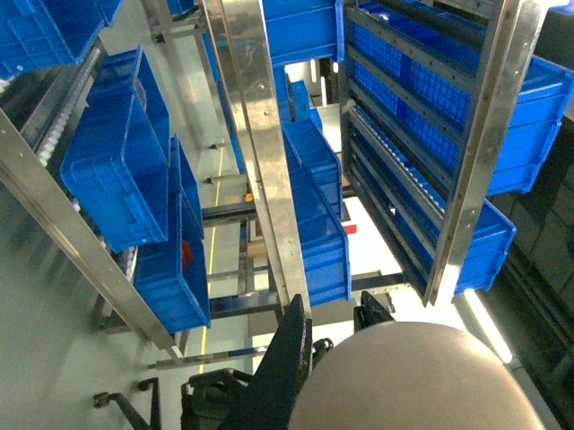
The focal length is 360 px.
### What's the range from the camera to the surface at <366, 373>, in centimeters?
about 6.9 centimeters

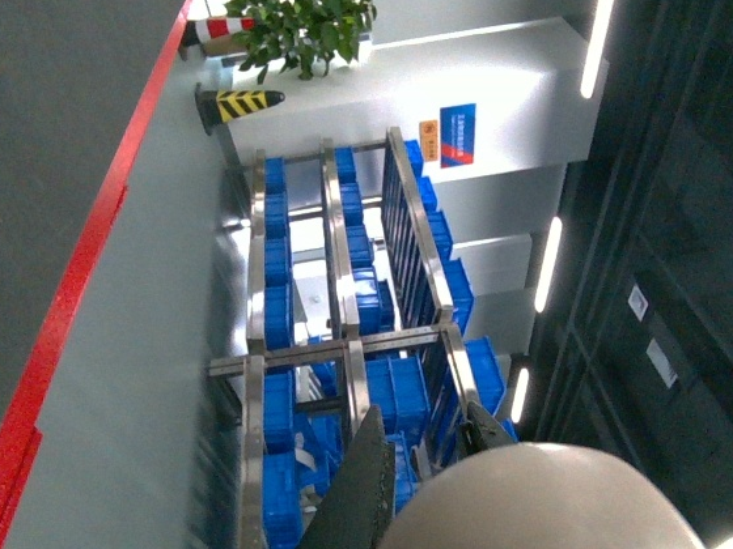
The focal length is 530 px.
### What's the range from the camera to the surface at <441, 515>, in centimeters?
about 7.1 centimeters

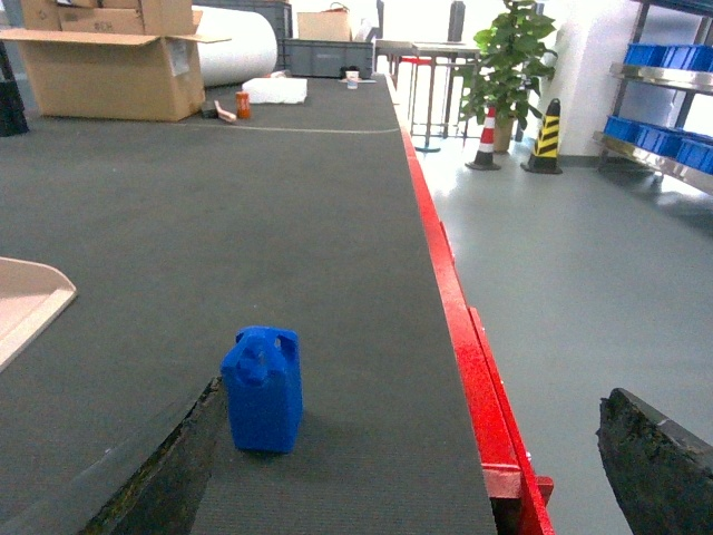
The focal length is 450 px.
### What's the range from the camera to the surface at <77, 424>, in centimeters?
about 35.6 centimeters

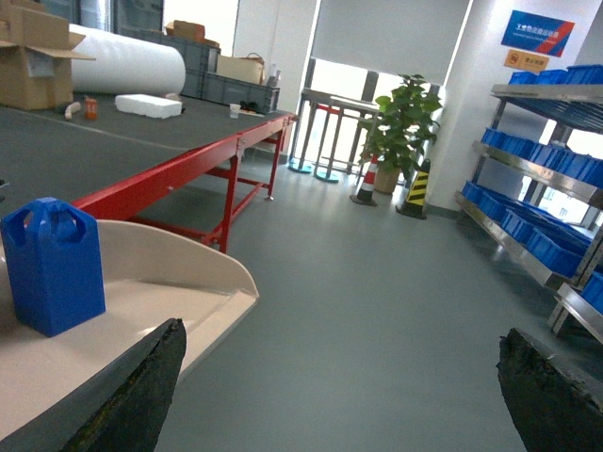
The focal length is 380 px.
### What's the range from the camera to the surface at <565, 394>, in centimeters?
about 7.7 centimeters

